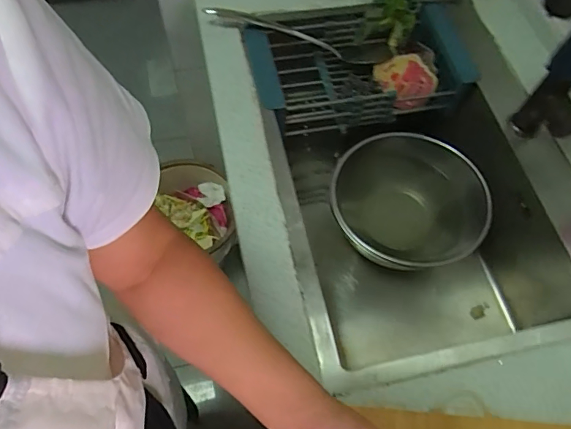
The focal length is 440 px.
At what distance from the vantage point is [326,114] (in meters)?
0.765

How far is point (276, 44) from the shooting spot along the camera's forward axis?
79.9 cm

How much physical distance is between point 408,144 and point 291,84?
244 millimetres

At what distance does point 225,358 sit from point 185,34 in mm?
684

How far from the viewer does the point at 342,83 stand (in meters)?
0.817

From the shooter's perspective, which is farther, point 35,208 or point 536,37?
point 536,37

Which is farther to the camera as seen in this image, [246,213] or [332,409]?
[246,213]

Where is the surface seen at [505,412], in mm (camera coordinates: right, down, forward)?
(255, 229, 509)

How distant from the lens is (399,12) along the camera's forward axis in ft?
2.629

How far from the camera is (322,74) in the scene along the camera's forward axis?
2.792 feet

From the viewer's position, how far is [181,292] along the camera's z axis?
371mm

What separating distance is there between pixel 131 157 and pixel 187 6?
25.64 inches

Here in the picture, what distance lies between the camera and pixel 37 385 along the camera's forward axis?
198 millimetres

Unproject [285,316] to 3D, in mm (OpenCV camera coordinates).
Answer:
(0, 125, 540)

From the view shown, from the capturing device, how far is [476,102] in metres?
0.744

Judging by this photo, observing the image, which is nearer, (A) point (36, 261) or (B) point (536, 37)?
(A) point (36, 261)

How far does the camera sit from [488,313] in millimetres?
750

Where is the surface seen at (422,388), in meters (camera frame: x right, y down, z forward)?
(0.160, 0.204, 0.515)

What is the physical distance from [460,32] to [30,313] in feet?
2.902

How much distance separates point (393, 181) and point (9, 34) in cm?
71.7

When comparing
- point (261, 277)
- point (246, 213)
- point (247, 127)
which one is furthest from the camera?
point (247, 127)

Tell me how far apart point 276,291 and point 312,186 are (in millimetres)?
417

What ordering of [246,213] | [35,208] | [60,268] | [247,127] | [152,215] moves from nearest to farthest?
[35,208]
[60,268]
[152,215]
[246,213]
[247,127]
